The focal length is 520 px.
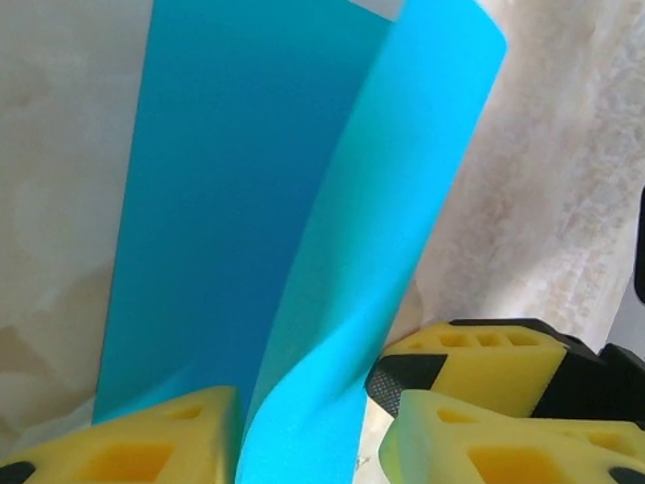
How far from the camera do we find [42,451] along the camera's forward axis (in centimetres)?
6.8

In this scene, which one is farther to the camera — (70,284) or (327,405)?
(327,405)

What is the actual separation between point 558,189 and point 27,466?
25.0 cm

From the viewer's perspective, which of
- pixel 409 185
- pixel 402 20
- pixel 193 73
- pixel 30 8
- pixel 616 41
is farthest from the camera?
pixel 616 41

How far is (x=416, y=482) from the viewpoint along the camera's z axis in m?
0.08

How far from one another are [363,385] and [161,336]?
0.08 m

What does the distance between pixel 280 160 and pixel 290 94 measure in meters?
0.01

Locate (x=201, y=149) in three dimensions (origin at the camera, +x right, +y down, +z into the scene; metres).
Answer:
(-0.021, -0.016, 0.090)

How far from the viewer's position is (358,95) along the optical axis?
0.11 metres

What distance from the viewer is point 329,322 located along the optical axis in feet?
0.44

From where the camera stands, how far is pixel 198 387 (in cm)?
11.1

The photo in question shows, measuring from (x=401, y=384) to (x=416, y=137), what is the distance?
79 mm

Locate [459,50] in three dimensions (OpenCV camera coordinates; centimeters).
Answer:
(3.6, -5.1, 13.5)

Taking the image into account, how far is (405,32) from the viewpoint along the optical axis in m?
0.12

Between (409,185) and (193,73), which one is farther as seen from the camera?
(409,185)

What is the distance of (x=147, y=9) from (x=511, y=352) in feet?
0.48

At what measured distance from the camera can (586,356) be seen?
0.564ft

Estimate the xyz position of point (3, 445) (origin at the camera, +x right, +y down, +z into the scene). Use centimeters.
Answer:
(-5.1, 3.2, 8.2)

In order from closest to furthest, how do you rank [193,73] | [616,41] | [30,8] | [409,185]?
[30,8]
[193,73]
[409,185]
[616,41]

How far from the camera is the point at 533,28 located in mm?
172

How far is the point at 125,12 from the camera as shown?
72 millimetres

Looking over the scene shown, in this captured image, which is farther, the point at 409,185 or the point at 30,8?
the point at 409,185
